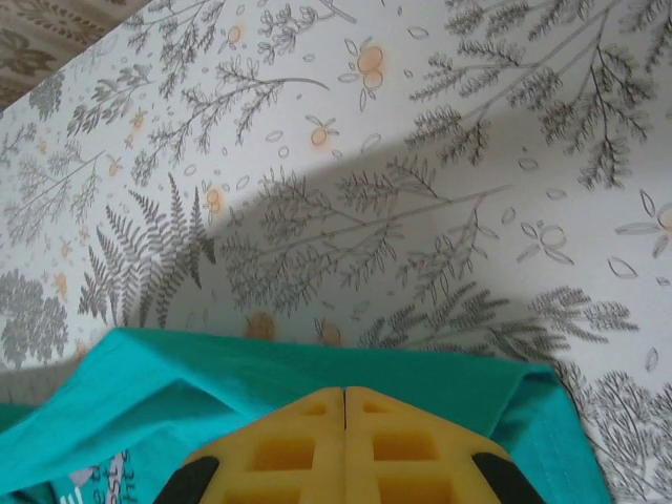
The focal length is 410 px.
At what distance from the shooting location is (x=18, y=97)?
0.403 m

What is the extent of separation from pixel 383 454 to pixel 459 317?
10.7cm

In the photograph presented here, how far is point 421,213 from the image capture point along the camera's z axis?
177 millimetres

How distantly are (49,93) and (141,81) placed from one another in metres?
0.127

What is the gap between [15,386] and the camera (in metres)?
0.369

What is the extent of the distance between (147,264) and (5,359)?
23.2 centimetres

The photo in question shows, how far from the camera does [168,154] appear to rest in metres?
0.263

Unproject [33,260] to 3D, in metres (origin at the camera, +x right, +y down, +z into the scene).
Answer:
(-0.268, 0.008, 0.355)

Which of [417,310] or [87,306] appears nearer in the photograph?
[417,310]

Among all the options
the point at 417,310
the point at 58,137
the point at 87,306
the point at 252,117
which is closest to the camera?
the point at 417,310

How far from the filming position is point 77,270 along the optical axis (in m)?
0.318

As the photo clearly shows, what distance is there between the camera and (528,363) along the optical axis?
14.8 cm

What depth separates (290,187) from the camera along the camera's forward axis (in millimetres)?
213

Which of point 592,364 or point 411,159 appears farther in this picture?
point 411,159

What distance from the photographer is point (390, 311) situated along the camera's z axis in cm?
18.5

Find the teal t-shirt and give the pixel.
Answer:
(158, 387)

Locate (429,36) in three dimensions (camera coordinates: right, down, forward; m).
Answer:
(0.039, -0.093, 0.176)

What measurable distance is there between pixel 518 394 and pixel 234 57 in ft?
0.730
